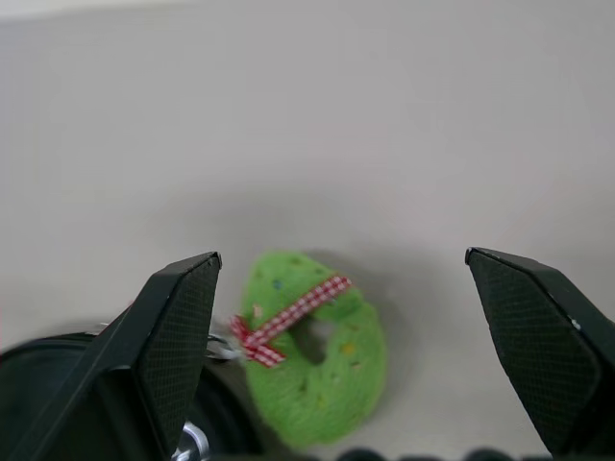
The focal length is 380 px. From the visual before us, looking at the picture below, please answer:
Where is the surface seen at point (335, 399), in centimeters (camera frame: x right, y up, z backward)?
(1.3, -6.5, -14.4)

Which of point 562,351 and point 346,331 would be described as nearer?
point 562,351

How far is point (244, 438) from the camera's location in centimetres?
14.6

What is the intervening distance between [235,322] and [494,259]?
111 millimetres

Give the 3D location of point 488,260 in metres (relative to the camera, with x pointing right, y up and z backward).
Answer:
(0.046, -0.008, -0.094)

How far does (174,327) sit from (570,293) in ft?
0.246

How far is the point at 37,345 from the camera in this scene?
0.568 ft

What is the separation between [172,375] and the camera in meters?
0.069

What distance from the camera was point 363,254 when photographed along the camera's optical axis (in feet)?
0.582

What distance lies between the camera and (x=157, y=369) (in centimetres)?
6.4

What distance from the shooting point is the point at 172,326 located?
70 mm

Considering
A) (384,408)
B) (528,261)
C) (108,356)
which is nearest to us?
(108,356)

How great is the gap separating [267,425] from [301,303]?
0.163 feet

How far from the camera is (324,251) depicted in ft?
0.598

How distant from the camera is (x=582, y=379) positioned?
0.062m

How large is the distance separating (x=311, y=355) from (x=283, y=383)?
18 millimetres

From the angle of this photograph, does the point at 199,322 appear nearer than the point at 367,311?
Yes
